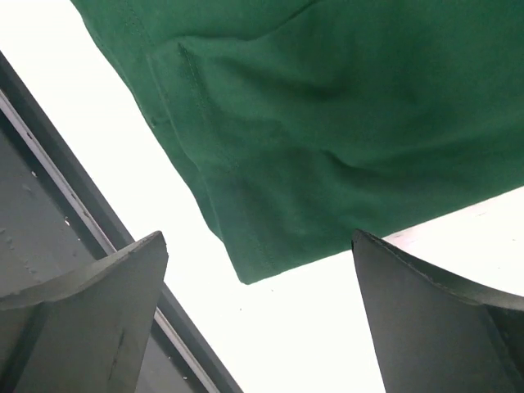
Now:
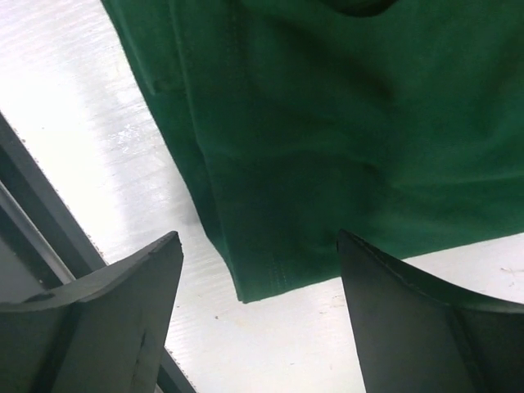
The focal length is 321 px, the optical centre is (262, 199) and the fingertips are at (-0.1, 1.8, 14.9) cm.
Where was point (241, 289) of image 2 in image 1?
[239, 272]
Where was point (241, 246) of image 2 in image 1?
[231, 234]
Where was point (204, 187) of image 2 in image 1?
[200, 188]
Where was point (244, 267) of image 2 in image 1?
[237, 252]
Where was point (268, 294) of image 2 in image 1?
[263, 275]
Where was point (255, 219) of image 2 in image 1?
[239, 209]
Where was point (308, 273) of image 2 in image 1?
[292, 253]
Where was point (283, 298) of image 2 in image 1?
[284, 279]
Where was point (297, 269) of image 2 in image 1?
[281, 250]
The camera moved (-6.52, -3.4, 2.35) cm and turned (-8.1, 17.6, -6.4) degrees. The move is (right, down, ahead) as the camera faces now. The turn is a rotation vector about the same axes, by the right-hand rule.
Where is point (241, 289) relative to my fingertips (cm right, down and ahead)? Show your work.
Match in image 1: (239, 272)
Lens distortion: small
Corrected for the turn = (239, 272) rotated by (8.1, -17.6, 6.4) degrees = (130, 220)
Shift in x = 130 − 241 = -111 px
Pixels from centre = 130 − 262 = -132 px
Depth = (focal length × move right − pixels from centre × move ahead) ÷ shift = (321 × (-6.52) − (-132) × 2.35) ÷ (-111) = (-2092.92 − (-310.2)) ÷ (-111) = -1782.72 ÷ (-111) = 16.1 cm
Right of the camera = (x − centre x) × depth ÷ focal length = (241 − 262) × 16.1 ÷ 321 = -1.1 cm
Down from the camera = (y − centre y) × depth ÷ focal length = (289 − 199) × 16.1 ÷ 321 = 4.5 cm
Offset = (right, down, depth) − fingertips = (-1.1, 4.5, 16.1) − (-0.1, 1.8, 14.9) = (-1.0, 2.7, 1.2) cm
Between the fingers? no
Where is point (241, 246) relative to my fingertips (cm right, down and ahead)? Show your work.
Match in image 1: (231, 234)
Lens distortion: small
Corrected for the turn = (231, 234) rotated by (8.1, -17.6, 6.4) degrees = (124, 179)
Shift in x = 124 − 241 = -117 px
Pixels from centre = 124 − 262 = -138 px
Depth = (focal length × move right − pixels from centre × move ahead) ÷ shift = (321 × (-6.52) − (-138) × 2.35) ÷ (-117) = (-2092.92 − (-324.3)) ÷ (-117) = -1768.62 ÷ (-117) = 15.1 cm
Right of the camera = (x − centre x) × depth ÷ focal length = (241 − 262) × 15.1 ÷ 321 = -1.0 cm
Down from the camera = (y − centre y) × depth ÷ focal length = (246 − 199) × 15.1 ÷ 321 = 2.2 cm
Offset = (right, down, depth) − fingertips = (-1.0, 2.2, 15.1) − (-0.1, 1.8, 14.9) = (-0.9, 0.4, 0.2) cm
Between the fingers? yes
